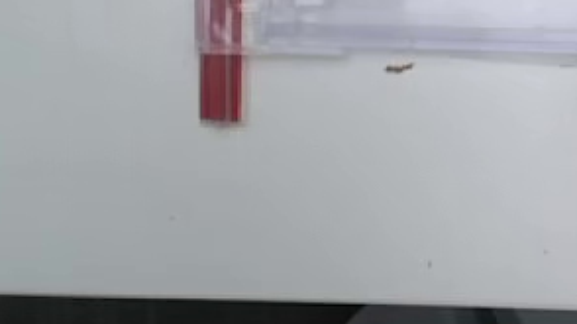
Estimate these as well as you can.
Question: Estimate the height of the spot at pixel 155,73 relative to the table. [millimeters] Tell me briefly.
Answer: It's 0 millimetres up.

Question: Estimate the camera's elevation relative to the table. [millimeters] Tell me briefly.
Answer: The camera is at 244 millimetres.

